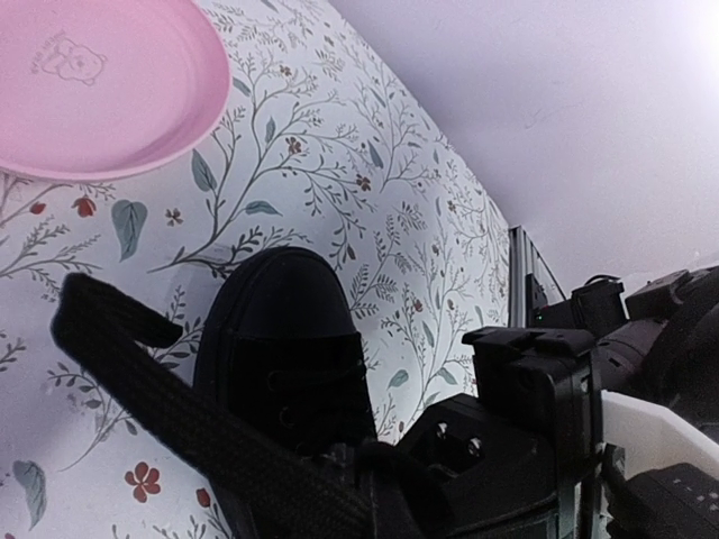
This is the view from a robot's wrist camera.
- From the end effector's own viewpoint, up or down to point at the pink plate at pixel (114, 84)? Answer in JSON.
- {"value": "up"}
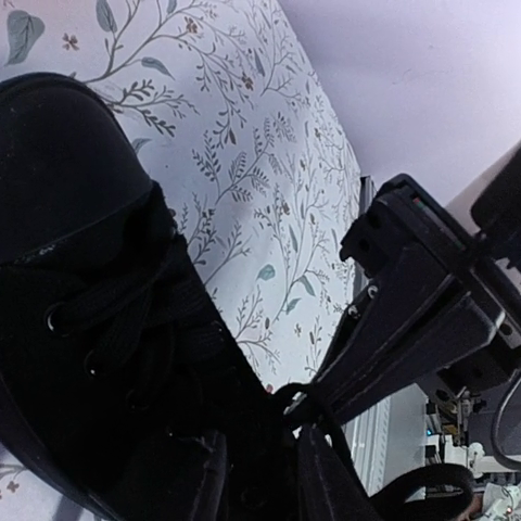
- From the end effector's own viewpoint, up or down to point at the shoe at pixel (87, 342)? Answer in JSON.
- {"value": "up"}
